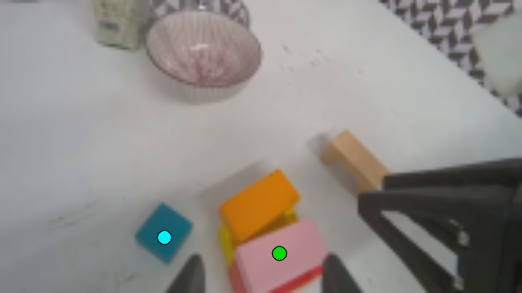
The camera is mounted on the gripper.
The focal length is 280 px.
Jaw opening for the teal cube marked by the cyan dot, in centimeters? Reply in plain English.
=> I'd put it at 3.2 cm.
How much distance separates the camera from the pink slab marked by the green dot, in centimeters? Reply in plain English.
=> 19.0 cm or so.
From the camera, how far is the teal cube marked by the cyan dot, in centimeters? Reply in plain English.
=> I'd estimate 20.6 cm.
